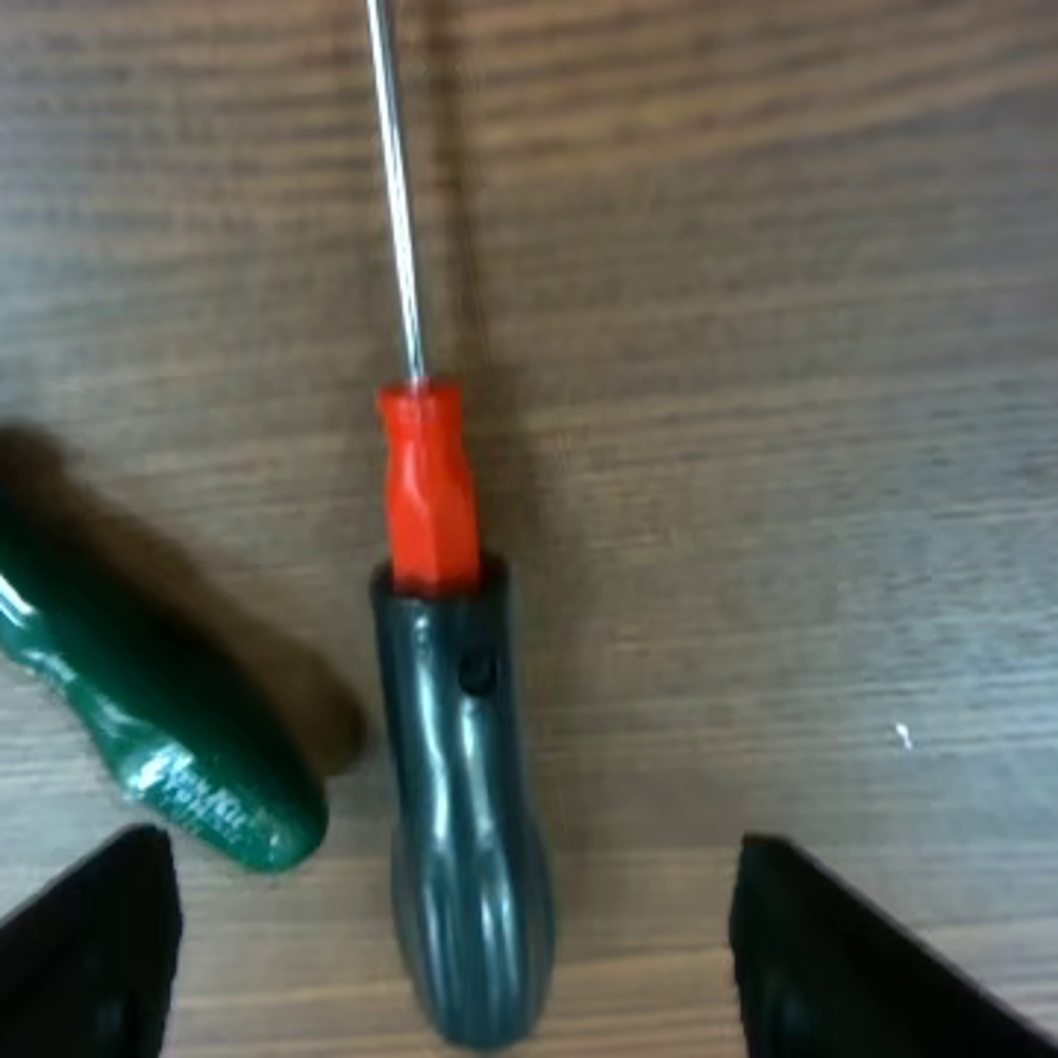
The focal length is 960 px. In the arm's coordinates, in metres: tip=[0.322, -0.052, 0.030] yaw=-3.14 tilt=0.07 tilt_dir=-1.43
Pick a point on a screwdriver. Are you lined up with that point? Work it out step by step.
Screwdriver: pixel (471, 880)
Where the gripper would land: (453, 750)
Offset right in the image ≈ 0.003 m
Offset up in the image ≈ -0.019 m
Image right, in the arm's axes = (cos(yaw), sin(yaw)) = (cos(-3.14), sin(-3.14)) = (-1.000, -0.002)
Image up, in the arm's axes = (-sin(yaw), cos(yaw)) = (0.002, -1.000)
Move = offset right × image right + offset up × image up = 0.003 × (-1.000, -0.002) + (-0.019) × (0.002, -1.000) = (-0.003, 0.019) m
Target = tip + move = (0.322, -0.052) + (-0.003, 0.019) = (0.319, -0.033) m
Length of the move = √((-0.003)² + 0.019²) = 0.019 m
Lined up (within 0.02 m)? 0.019 < 0.02, so yes
